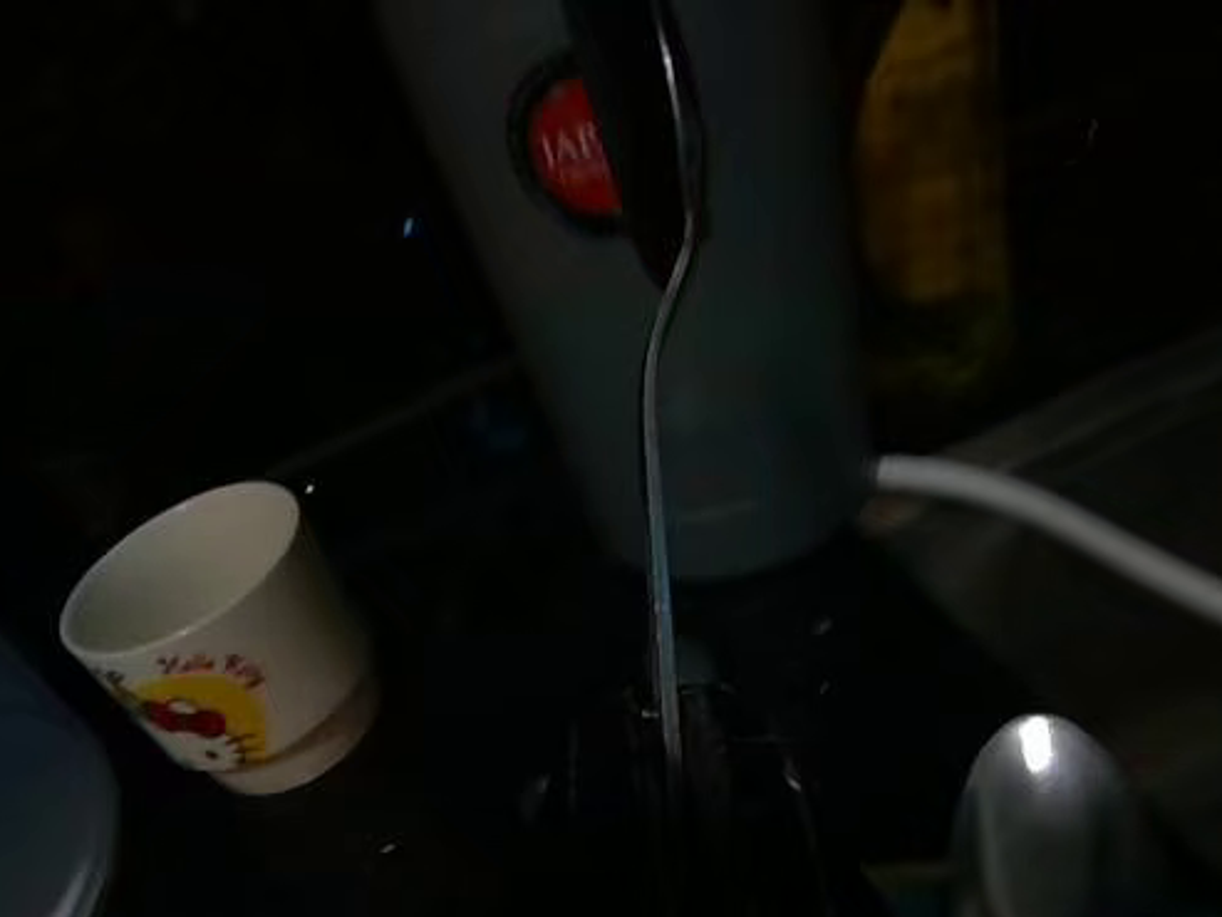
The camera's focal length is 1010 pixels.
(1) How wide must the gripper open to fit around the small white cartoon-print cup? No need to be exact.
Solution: 0.07 metres
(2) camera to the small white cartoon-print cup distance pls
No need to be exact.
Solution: 0.30 metres
